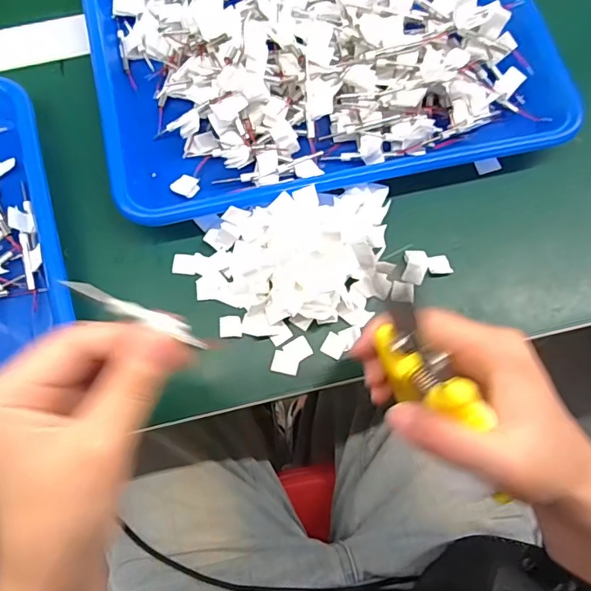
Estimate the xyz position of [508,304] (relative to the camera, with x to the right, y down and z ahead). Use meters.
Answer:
(0.144, 0.006, 0.351)

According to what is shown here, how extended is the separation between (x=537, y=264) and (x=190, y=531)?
36.1cm

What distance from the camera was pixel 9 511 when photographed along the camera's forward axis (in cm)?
18.4

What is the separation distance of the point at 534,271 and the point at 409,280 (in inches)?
3.49

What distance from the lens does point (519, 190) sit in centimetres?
37.4

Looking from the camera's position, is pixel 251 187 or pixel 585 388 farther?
pixel 585 388

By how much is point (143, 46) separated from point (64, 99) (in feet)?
0.24

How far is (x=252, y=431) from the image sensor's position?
721mm

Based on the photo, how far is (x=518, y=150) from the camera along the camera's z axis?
0.37 m

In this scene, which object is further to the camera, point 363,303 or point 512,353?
point 363,303

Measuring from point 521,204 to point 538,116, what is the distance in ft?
0.22

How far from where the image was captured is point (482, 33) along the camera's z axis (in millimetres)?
367

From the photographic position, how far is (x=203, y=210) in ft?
1.12

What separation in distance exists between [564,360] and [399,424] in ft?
3.30

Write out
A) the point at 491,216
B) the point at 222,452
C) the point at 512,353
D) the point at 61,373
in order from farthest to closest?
the point at 222,452 → the point at 491,216 → the point at 512,353 → the point at 61,373

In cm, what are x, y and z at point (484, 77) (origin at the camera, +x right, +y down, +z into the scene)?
(14.1, -16.5, 38.9)

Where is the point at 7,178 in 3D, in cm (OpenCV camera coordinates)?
(-21.1, -8.5, 34.5)

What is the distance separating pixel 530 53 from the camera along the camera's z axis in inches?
15.20

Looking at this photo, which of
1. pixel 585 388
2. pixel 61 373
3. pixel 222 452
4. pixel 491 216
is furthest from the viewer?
pixel 585 388

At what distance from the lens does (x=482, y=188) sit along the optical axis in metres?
0.37

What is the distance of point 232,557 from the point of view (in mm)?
438

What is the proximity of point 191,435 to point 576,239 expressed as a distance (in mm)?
358

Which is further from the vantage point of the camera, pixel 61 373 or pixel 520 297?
pixel 520 297
